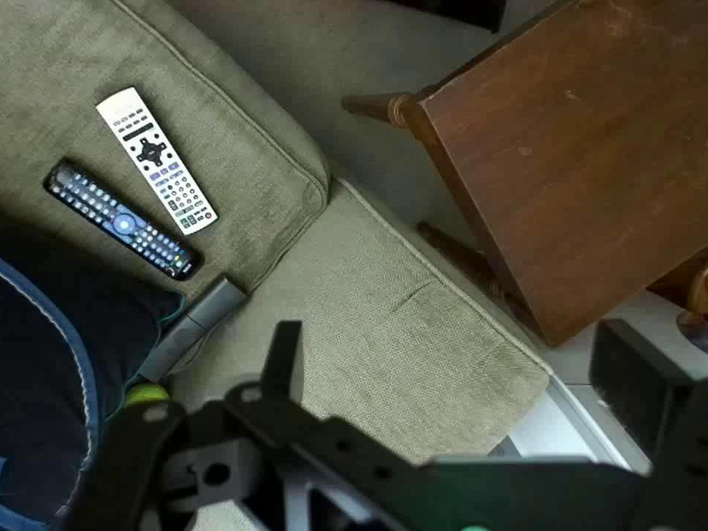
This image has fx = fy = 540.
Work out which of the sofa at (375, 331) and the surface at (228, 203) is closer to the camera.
The sofa at (375, 331)
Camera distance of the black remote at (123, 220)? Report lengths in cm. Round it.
68 cm
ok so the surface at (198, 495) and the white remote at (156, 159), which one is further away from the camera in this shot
The white remote at (156, 159)
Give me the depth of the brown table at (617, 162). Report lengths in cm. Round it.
68 cm
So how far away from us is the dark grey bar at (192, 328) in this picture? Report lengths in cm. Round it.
77 cm
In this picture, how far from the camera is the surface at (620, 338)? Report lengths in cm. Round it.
14 cm
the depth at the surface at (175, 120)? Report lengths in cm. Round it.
69 cm
